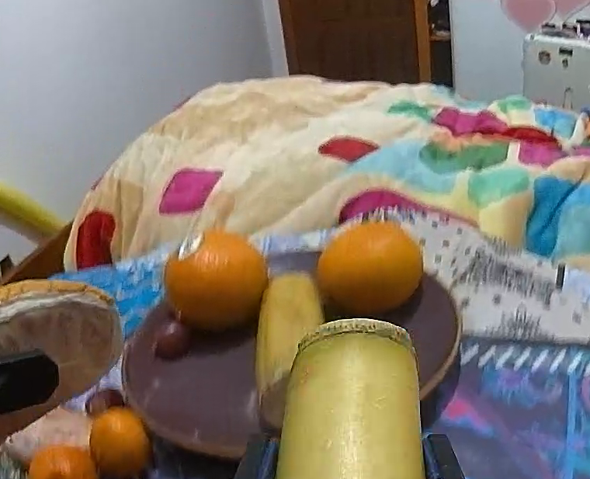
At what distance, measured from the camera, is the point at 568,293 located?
0.958 ft

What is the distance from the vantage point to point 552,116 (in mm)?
887

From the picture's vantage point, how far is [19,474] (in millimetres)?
215

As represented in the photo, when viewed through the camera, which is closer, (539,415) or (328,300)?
(539,415)

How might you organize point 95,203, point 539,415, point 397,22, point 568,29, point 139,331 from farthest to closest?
point 397,22 → point 568,29 → point 95,203 → point 139,331 → point 539,415

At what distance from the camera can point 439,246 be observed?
0.429m

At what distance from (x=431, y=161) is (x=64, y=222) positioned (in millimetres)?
1292

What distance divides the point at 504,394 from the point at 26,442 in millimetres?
252

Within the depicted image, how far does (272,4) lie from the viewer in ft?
8.555

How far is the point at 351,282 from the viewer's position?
0.271 metres

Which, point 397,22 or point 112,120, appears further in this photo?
point 397,22

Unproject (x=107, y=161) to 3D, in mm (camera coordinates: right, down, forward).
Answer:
(-688, -306, 1668)

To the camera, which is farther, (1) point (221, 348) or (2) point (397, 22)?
(2) point (397, 22)

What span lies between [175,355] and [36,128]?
1397mm

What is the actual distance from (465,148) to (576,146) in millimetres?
296

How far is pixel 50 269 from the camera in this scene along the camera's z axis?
0.767 meters

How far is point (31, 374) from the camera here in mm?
133

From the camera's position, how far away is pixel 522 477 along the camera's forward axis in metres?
0.167

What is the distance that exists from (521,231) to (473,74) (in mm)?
1619

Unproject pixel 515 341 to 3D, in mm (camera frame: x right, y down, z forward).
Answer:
(123, 54, 244)

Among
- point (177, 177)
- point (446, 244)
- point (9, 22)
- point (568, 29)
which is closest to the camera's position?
point (446, 244)

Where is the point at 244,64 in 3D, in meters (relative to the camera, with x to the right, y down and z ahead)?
(-0.286, -0.972, 2.518)

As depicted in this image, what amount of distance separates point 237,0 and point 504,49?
1412mm
